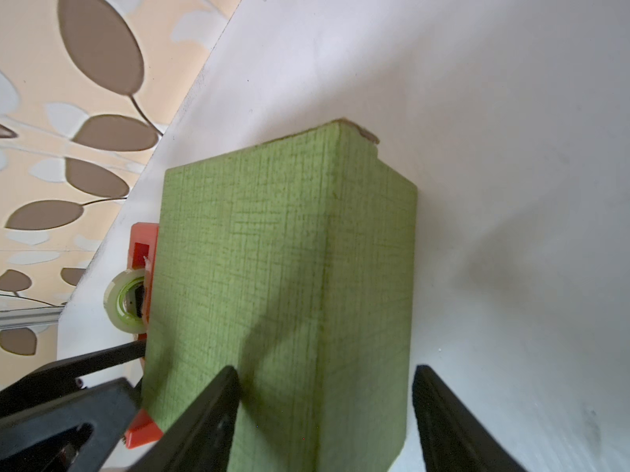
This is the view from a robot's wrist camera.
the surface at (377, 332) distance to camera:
104 mm
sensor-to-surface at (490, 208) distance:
117 mm
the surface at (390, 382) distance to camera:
115 mm
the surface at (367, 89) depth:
165 mm
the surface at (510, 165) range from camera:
113 mm
